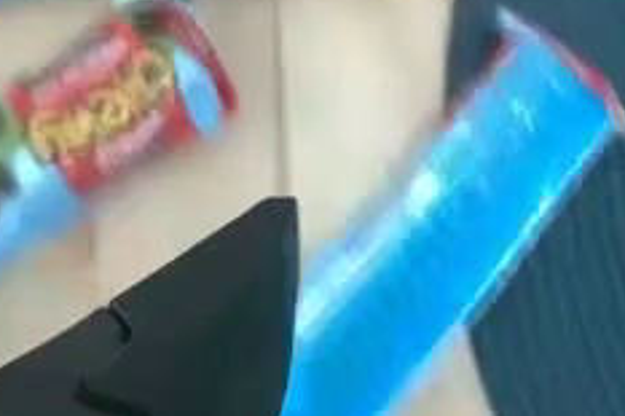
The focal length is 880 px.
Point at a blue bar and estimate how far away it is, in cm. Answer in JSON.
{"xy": [438, 226], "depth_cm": 18.6}
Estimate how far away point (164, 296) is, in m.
0.076
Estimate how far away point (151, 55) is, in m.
0.192
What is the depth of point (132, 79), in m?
0.189
